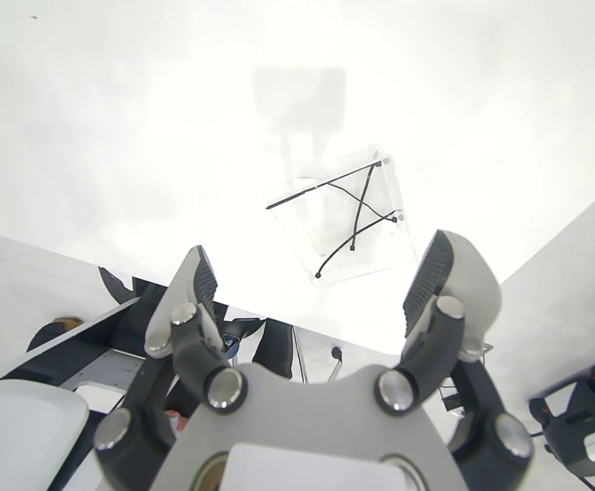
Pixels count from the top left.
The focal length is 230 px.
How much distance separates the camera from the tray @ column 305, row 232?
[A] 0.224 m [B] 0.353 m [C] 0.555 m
A
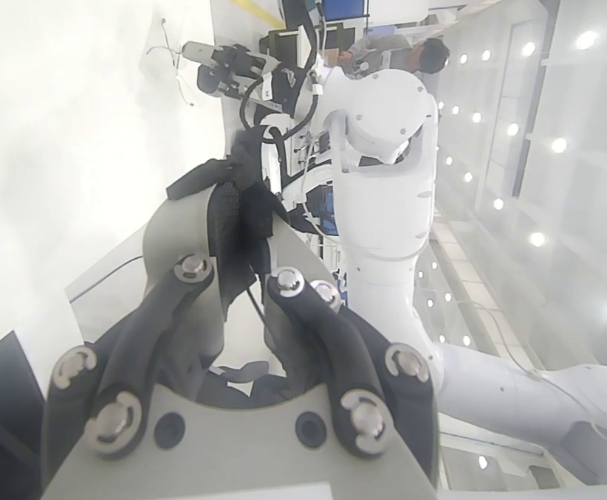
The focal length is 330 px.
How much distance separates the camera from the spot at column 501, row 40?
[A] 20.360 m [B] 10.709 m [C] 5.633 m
C
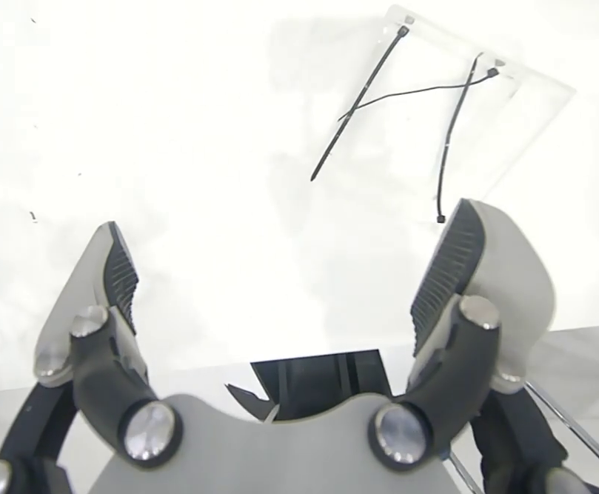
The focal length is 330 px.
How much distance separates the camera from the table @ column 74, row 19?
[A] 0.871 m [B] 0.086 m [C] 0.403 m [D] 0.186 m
D
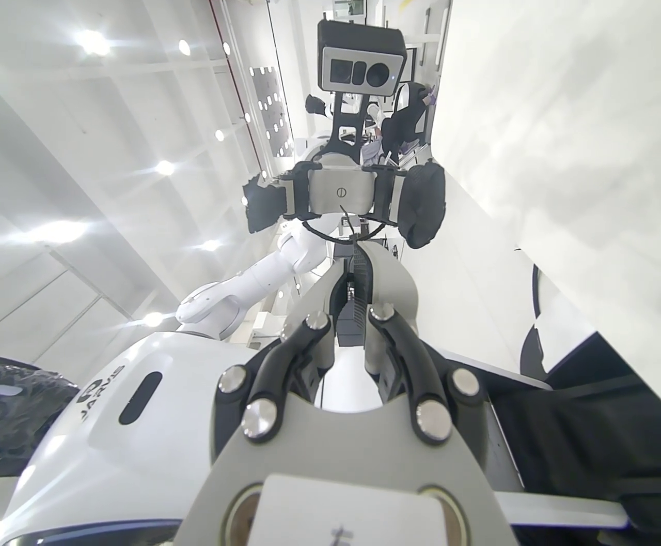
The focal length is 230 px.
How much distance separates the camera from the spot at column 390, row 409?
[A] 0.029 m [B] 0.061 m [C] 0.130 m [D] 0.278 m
B
